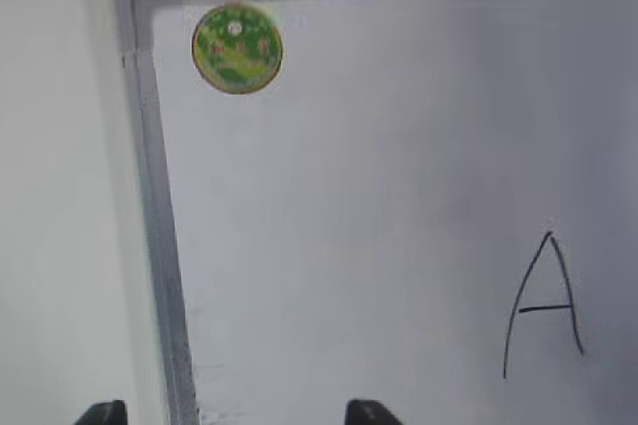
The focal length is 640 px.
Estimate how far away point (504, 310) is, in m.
0.393
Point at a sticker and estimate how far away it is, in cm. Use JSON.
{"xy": [238, 45], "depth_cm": 38.4}
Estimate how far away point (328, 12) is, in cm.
39.3
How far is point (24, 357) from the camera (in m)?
0.359
